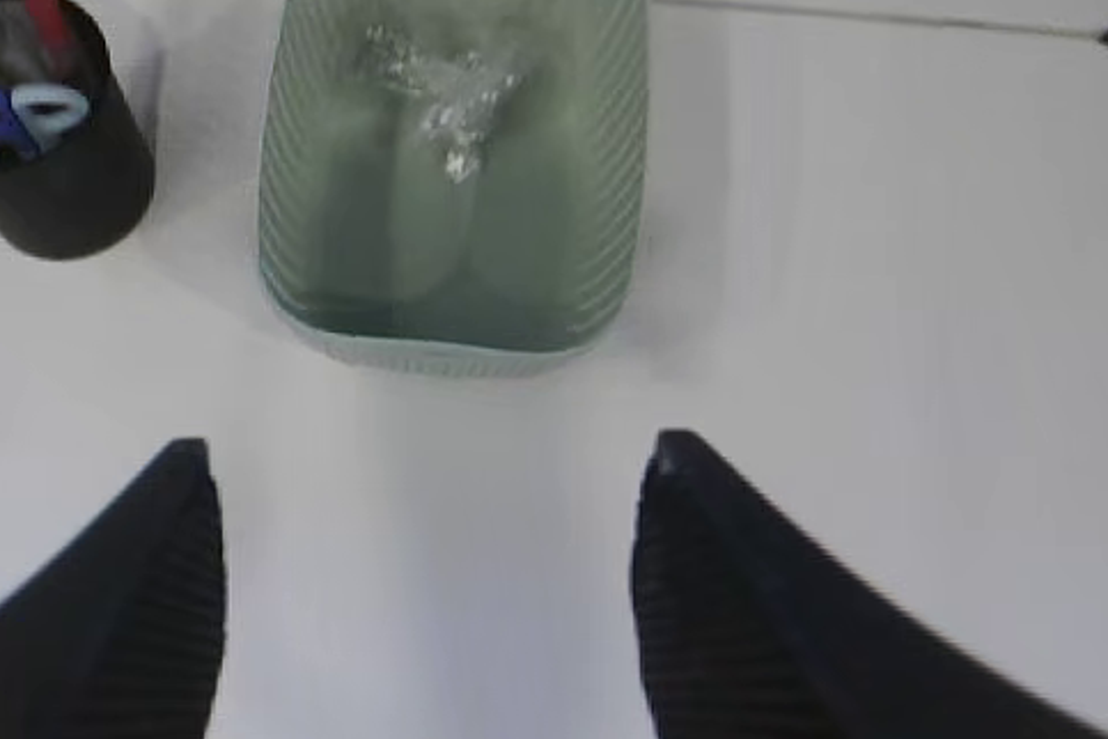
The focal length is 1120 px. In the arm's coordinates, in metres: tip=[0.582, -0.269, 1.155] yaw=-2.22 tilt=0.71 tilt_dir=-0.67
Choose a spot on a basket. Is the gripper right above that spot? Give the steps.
Basket: pixel (294, 182)
Where the gripper would land: (388, 533)
Gap right in the image ≈ -0.041 m
Gap up in the image ≈ 0.146 m
Image right, in the arm's axes = (cos(yaw), sin(yaw)) = (cos(-2.22), sin(-2.22)) = (-0.605, -0.797)
Image up, in the arm's axes = (-sin(yaw), cos(yaw)) = (0.797, -0.605)
Move = gap right × image right + gap up × image up = -0.041 × (-0.605, -0.797) + 0.146 × (0.797, -0.605) = (0.141, -0.056) m
Target = tip + move = (0.582, -0.269) + (0.141, -0.056) = (0.723, -0.325) m
Length of the move = √(0.141² + (-0.056)²) = 0.152 m
Lined up (within 0.02 m)? 0.152 ≥ 0.02, so no
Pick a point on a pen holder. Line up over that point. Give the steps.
Pen holder: pixel (37, 182)
Where the gripper would land: (388, 533)
Gap right in the image ≈ -0.138 m
Gap up in the image ≈ 0.132 m
Image right, in the arm's axes = (cos(yaw), sin(yaw)) = (cos(-2.22), sin(-2.22)) = (-0.605, -0.797)
Image up, in the arm's axes = (-sin(yaw), cos(yaw)) = (0.797, -0.605)
Move = gap right × image right + gap up × image up = -0.138 × (-0.605, -0.797) + 0.132 × (0.797, -0.605) = (0.189, 0.030) m
Target = tip + move = (0.582, -0.269) + (0.189, 0.030) = (0.771, -0.239) m
Length of the move = √(0.189² + 0.030²) = 0.191 m
Lined up before the move (within 0.02 m)? 0.191 ≥ 0.02, so no
